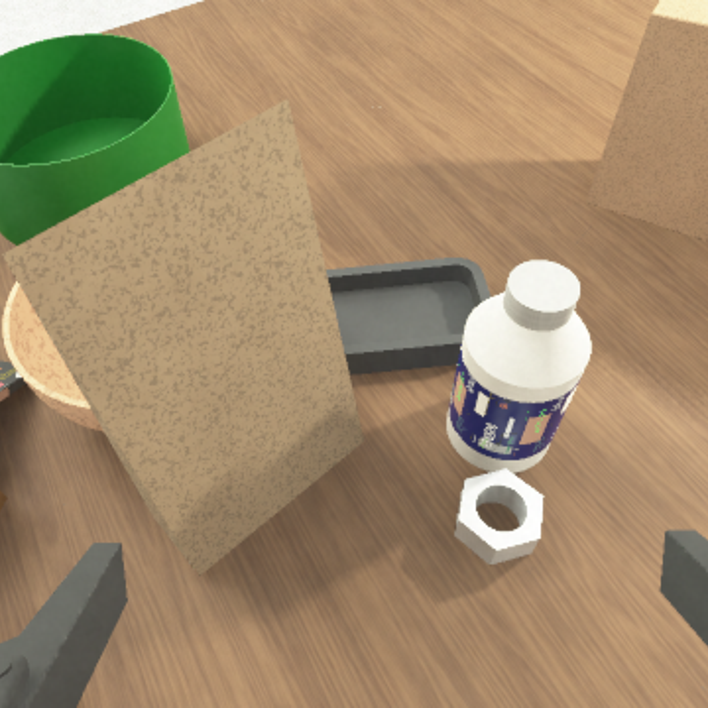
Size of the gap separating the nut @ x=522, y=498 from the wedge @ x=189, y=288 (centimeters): 6.1
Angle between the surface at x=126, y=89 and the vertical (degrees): 0
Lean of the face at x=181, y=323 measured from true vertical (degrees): 12
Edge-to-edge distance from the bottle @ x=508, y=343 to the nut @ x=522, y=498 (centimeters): 0.8
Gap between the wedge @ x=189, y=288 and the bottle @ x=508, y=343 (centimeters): 4.8
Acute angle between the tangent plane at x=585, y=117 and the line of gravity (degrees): 90
